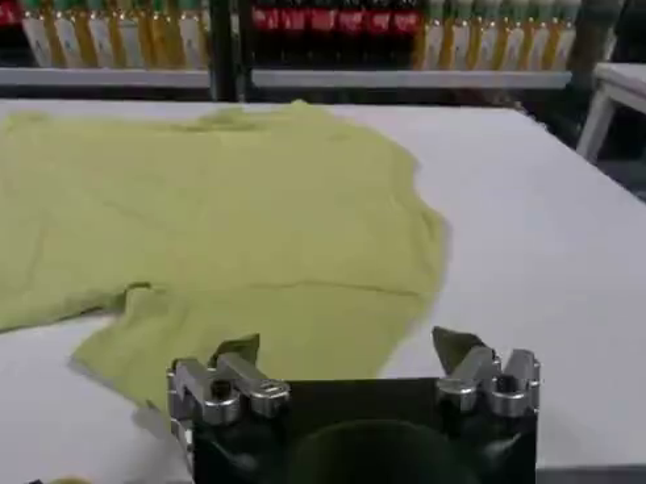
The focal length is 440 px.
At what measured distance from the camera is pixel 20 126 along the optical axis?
58.2 cm

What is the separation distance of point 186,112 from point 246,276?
0.419 meters

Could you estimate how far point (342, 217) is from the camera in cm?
40.7

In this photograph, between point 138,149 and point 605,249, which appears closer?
point 605,249

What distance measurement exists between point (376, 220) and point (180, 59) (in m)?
0.960

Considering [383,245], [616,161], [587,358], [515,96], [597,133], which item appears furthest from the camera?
[616,161]

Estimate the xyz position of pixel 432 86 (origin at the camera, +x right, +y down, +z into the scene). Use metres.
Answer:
(0.301, -0.427, 1.191)

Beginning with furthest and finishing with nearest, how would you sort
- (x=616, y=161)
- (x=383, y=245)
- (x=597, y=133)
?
(x=616, y=161)
(x=597, y=133)
(x=383, y=245)

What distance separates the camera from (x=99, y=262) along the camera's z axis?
341 millimetres

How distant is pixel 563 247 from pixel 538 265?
42 mm

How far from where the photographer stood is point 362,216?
0.410 m

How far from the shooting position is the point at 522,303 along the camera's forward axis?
12.21 inches

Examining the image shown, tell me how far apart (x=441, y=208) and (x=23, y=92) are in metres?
1.401

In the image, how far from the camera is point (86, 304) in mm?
299

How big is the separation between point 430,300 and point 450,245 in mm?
81

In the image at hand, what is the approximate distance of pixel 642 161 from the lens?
2298mm

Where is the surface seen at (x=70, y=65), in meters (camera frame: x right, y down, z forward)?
(-0.637, -0.446, 1.124)

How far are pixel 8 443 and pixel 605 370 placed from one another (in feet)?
1.088

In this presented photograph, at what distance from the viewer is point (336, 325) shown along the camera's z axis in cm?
28.5

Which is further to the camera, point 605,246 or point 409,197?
point 409,197

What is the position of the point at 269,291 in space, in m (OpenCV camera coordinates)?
(-0.038, 0.035, 0.313)

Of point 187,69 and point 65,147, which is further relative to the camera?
point 187,69

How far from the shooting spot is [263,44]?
1.140 meters
